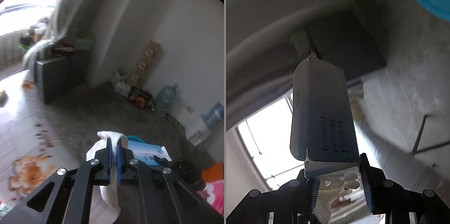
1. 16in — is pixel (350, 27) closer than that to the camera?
Nope.
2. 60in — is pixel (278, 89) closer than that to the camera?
Yep.
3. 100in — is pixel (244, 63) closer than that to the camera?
Yep.
